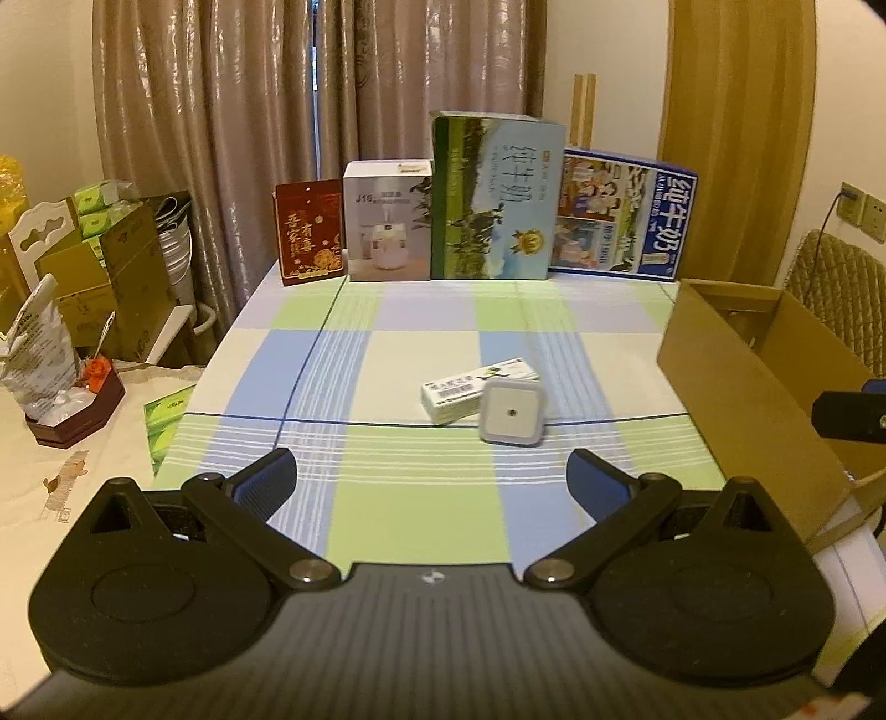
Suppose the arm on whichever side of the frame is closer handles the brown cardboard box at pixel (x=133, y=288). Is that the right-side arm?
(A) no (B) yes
(A)
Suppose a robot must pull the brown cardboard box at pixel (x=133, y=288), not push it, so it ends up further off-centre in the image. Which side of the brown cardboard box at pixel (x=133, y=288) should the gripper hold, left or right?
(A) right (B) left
(B)
